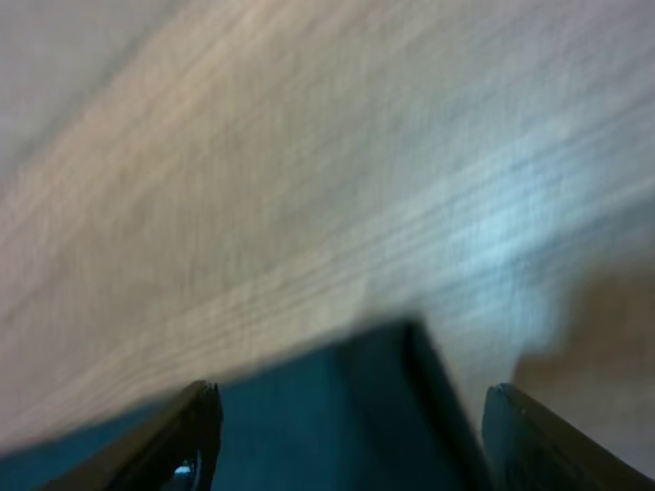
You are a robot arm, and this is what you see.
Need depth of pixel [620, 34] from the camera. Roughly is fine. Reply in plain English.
Roughly 5in.
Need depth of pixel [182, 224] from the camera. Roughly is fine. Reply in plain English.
Roughly 8in.
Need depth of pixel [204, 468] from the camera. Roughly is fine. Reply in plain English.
Roughly 3in.
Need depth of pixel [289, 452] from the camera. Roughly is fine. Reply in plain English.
Roughly 6in.
